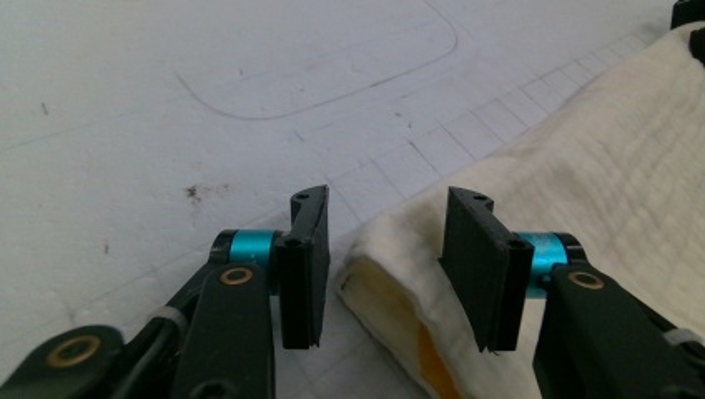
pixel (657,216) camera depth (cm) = 14.6
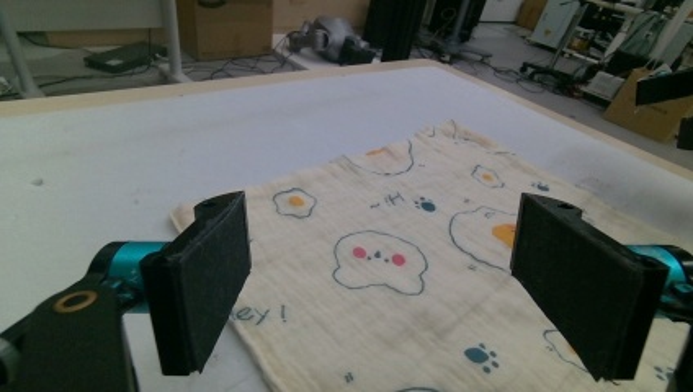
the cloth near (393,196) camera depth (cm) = 25.9
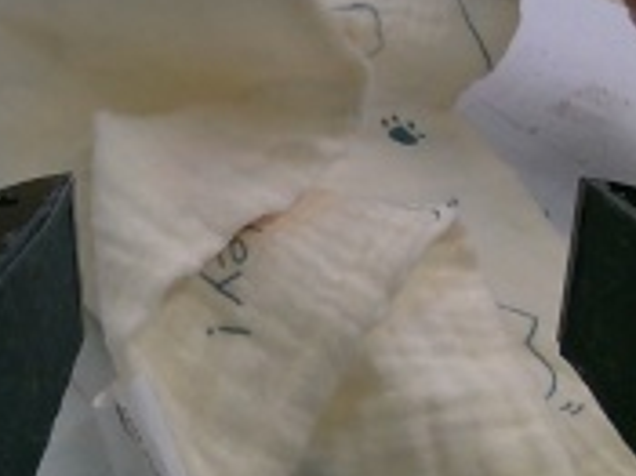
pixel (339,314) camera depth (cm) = 15.5
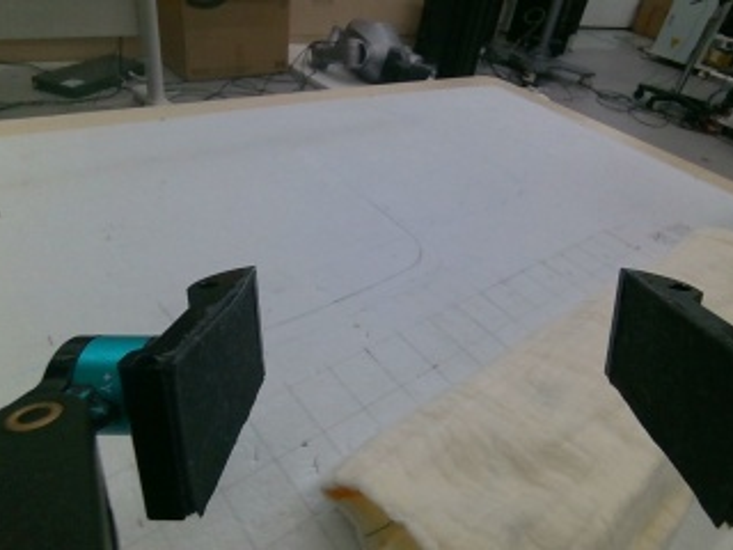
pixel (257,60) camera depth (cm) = 236.0
